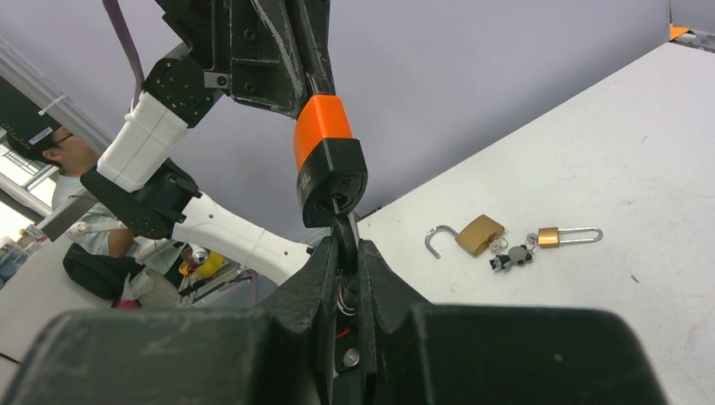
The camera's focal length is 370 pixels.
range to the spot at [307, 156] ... 5.9 inches
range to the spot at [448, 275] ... 23.5 inches
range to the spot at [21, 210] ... 98.5 inches
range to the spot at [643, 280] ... 17.1 inches
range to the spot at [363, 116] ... 29.4 inches
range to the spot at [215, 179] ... 30.9 inches
